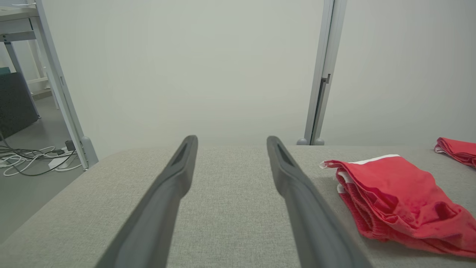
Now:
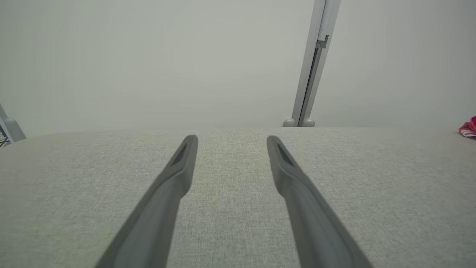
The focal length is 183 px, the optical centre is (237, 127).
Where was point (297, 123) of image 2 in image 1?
[309, 142]
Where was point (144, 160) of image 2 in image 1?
[206, 165]
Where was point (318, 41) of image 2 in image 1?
[322, 78]
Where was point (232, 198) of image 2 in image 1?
[261, 184]
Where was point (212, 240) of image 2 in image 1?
[253, 201]
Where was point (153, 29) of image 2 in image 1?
[198, 75]
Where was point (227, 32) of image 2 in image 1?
[251, 75]
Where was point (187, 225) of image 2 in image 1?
[239, 195]
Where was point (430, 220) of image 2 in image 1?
hidden
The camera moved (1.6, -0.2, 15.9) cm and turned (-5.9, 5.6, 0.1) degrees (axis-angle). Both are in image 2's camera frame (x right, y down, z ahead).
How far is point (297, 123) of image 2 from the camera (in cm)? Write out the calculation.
In image 1: (309, 142)
Lens distortion: small
Without the rotation = (309, 142) rotated by (5.9, -5.6, -0.1) degrees = (289, 123)
Disparity in x = 289 - 297 = -8 px, too small to triangulate
Estimated depth ≈ 66.0 cm
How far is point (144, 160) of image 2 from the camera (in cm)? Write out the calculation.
In image 1: (206, 165)
Lens distortion: small
Without the rotation = (206, 165) rotated by (5.9, -5.6, -0.1) degrees = (188, 146)
Disparity in x = 188 - 144 = 44 px
Pixels from centre = 188 - 237 = -49 px
Depth = (focal length * move right - pixels from centre * move ahead) / disparity = (183 * 1.6 - (-49) * 15.9) / 44 = (292.8 - (-779.1)) / 44 = 1071.9 / 44 = 24.4 cm
